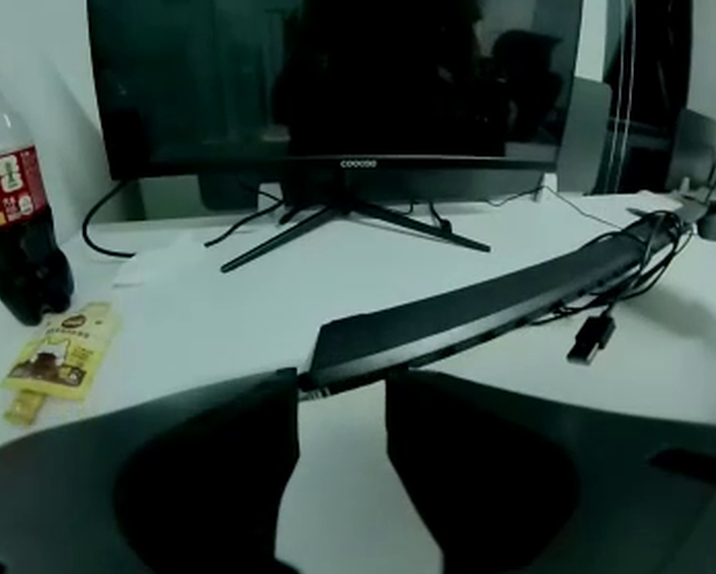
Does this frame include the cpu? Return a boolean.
False
How far back from the lens is the point at (424, 261)? In metres, please.
0.38
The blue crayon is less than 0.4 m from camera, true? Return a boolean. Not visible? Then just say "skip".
skip
What is the distance between the camera and the USB plug? In metres, please. Not visible? Then just say "skip".
0.25
